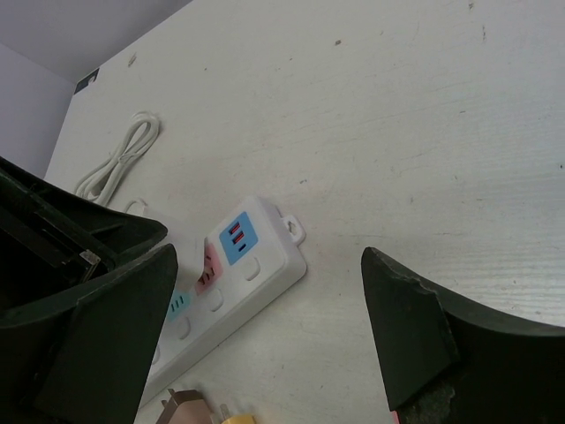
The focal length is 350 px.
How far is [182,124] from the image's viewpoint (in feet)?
1.487

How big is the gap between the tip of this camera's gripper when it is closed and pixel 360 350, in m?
0.117

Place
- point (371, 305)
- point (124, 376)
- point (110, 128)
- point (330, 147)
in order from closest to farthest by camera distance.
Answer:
point (124, 376) → point (371, 305) → point (330, 147) → point (110, 128)

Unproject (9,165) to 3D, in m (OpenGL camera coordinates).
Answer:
(-0.152, 0.029, -0.190)

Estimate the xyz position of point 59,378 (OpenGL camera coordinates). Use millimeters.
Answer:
(-48, -35, -74)

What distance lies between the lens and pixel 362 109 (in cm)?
28.3

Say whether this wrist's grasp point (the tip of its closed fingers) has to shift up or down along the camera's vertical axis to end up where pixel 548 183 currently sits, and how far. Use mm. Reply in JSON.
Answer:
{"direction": "up", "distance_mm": 35}

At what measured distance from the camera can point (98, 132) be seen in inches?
24.86

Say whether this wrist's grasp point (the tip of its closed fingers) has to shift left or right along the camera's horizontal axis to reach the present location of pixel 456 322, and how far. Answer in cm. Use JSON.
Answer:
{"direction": "right", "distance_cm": 4.3}

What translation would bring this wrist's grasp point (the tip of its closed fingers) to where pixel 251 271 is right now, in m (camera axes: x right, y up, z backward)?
(-0.017, -0.024, -0.111)

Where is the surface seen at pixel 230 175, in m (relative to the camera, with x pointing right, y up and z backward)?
(-0.054, 0.043, -0.359)

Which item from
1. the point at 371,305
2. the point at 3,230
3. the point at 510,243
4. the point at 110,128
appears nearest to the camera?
the point at 371,305

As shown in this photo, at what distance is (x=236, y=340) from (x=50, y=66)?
835 millimetres

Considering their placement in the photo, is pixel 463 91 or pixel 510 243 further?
pixel 463 91

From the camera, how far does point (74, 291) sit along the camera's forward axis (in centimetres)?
9.5

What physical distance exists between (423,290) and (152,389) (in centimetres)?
30.1

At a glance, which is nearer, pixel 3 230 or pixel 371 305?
pixel 371 305

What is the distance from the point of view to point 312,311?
0.833ft

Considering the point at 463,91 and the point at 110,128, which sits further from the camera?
the point at 110,128

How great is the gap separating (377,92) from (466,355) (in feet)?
0.825

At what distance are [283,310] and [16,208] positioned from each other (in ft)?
0.606

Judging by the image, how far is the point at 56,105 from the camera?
2.662ft

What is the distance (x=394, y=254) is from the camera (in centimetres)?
23.0

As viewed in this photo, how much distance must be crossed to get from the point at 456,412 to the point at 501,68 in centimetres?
23.2

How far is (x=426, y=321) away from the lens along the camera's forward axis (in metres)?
0.085

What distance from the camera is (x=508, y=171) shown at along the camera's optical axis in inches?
8.03

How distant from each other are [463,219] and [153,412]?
31.5 cm
